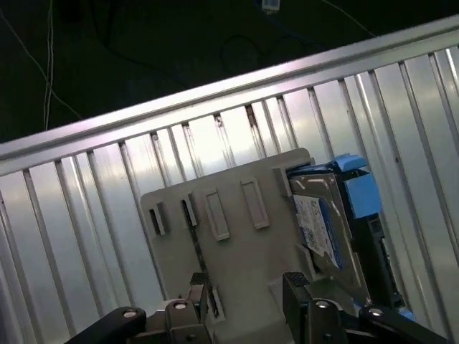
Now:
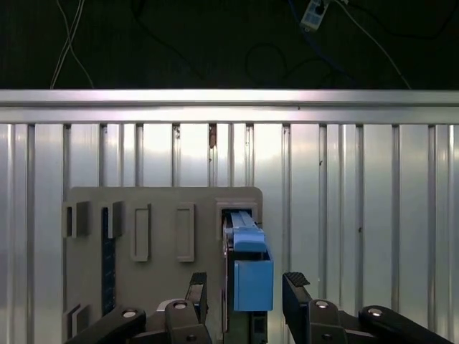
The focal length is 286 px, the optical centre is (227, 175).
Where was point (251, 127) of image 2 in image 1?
[280, 99]
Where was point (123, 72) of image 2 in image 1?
[109, 100]
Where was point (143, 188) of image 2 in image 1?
[205, 177]
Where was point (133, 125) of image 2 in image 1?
[179, 126]
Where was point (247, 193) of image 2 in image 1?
[295, 155]
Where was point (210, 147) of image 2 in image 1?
[251, 126]
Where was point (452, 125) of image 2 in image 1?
[447, 49]
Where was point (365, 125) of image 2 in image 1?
[375, 70]
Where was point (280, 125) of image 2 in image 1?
[305, 89]
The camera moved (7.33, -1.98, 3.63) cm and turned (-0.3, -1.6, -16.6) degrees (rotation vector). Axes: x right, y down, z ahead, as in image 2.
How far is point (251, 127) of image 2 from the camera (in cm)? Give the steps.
Match in image 1: (280, 99)
Lens distortion: small
With the camera's turn undone = (280, 99) rotated by (0.3, 1.6, 16.6) degrees = (308, 117)
Shift in x = 308 - 251 = 57 px
Pixels from centre = 308 - 227 = 81 px
Depth = (focal length * move right - pixels from centre * move ahead) / shift = (286 * 7.33 - 81 * 3.63) / 57 = (2096.38 - 294.03) / 57 = 1802.35 / 57 = 31.6 cm
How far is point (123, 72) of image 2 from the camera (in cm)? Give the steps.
Match in image 1: (109, 100)
Lens distortion: small
With the camera's turn undone = (109, 100) rotated by (0.3, 1.6, 16.6) degrees = (144, 70)
Shift in x = 144 - 123 = 21 px
Pixels from centre = 144 - 227 = -83 px
Depth = (focal length * move right - pixels from centre * move ahead) / shift = (286 * 7.33 - (-83) * 3.63) / 21 = (2096.38 - (-301.29)) / 21 = 2397.67 / 21 = 114.2 cm
